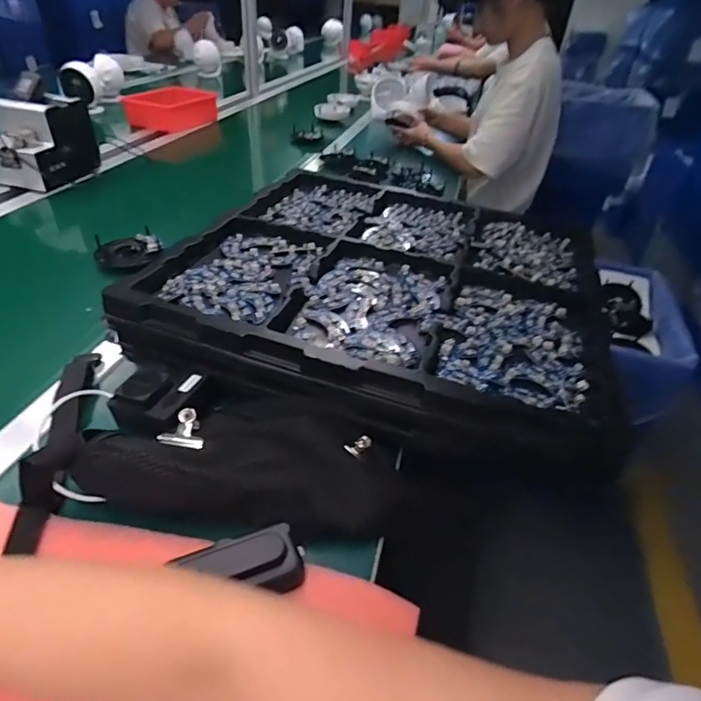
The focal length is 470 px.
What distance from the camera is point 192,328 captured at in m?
0.478

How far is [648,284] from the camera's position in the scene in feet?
3.991

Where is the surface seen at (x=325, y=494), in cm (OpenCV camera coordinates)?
(-2.2, 12.6, 40.9)

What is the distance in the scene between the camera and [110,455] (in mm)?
368

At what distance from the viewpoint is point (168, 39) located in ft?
7.719

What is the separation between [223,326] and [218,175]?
136.9 cm

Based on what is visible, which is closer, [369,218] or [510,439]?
[510,439]

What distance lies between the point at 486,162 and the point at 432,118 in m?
0.377

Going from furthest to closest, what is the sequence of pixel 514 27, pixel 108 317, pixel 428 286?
1. pixel 514 27
2. pixel 428 286
3. pixel 108 317

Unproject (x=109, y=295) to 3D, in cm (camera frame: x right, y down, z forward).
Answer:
(-25.3, -5.7, 48.9)

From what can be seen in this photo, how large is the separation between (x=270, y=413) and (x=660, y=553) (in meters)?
1.310

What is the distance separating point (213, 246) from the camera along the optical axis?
2.082 ft

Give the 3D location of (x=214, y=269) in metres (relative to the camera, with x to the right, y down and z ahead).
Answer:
(-0.170, -0.102, 0.585)

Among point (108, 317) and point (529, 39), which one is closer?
point (108, 317)

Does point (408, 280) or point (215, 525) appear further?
point (408, 280)

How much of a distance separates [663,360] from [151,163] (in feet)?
4.504

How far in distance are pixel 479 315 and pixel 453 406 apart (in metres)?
0.163

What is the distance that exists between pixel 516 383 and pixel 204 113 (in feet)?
4.676

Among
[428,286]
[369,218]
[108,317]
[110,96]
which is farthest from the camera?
[110,96]

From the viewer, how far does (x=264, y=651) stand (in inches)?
8.59

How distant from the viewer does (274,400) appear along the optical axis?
479 millimetres

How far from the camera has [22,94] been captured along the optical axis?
914 mm

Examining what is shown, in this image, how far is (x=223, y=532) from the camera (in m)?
0.392
